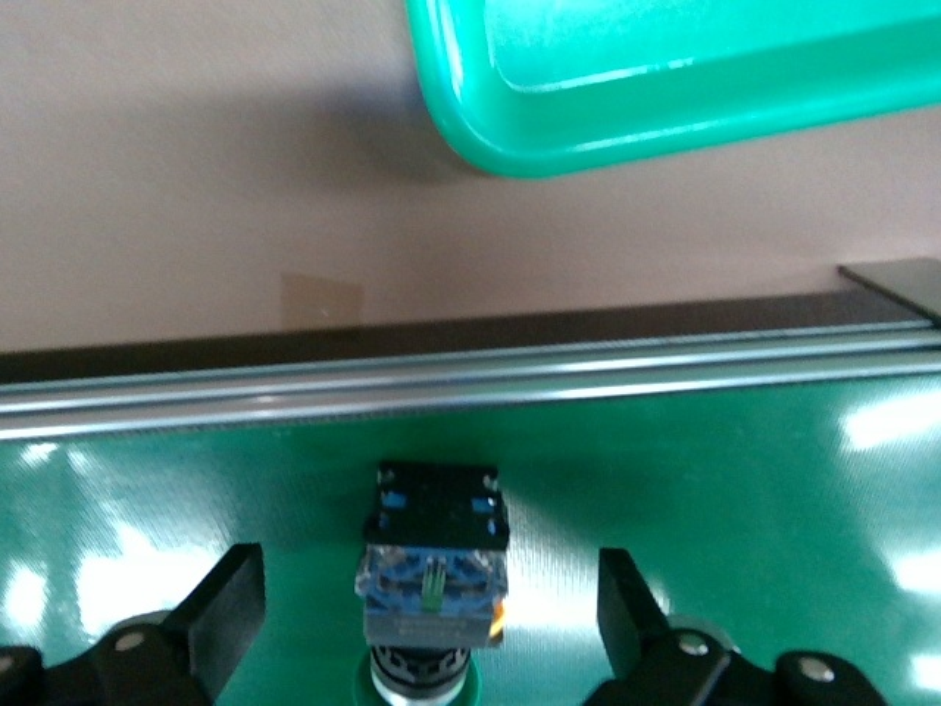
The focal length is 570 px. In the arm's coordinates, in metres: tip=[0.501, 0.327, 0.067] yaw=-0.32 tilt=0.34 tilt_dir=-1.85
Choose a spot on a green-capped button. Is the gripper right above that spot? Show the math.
Green-capped button: at (431, 568)
Where the gripper would land: (436, 562)
Offset right in the picture ~ -0.001 m
Offset up in the picture ~ 0.012 m
Picture right, in the arm's axes = (cos(yaw), sin(yaw)) = (cos(-0.32), sin(-0.32)) = (0.949, -0.315)
Picture up, in the arm's axes = (-sin(yaw), cos(yaw)) = (0.315, 0.949)
Move = offset right * picture right + offset up * picture up = -0.001 * (0.949, -0.315) + 0.012 * (0.315, 0.949) = (0.003, 0.012) m
New position = tip + move = (0.501, 0.327) + (0.003, 0.012) = (0.504, 0.339) m
Distance to move = sqrt(0.003**2 + 0.012**2) = 0.012 m
Lined up (within 0.02 m)? 0.012 < 0.02, so yes
